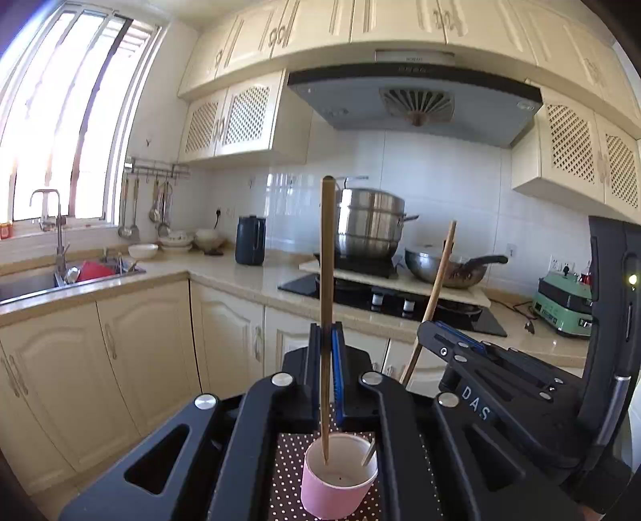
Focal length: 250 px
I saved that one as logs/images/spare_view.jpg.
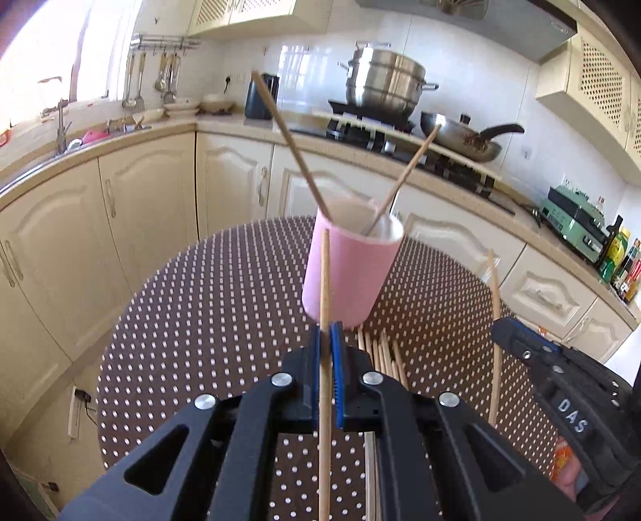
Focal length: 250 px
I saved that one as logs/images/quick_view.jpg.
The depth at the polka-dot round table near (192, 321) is 220 mm.
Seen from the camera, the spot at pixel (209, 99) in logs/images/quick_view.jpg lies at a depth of 1067 mm.
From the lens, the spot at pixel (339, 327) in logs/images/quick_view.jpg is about 115 mm away.
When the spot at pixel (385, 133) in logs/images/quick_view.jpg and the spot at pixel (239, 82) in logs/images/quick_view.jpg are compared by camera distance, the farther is the spot at pixel (239, 82) in logs/images/quick_view.jpg.
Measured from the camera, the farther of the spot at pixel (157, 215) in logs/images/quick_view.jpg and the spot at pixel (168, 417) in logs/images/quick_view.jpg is the spot at pixel (157, 215) in logs/images/quick_view.jpg.
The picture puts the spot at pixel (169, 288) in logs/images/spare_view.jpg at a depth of 830 mm.
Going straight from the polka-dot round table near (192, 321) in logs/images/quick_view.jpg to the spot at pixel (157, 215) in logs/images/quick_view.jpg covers 838 mm.
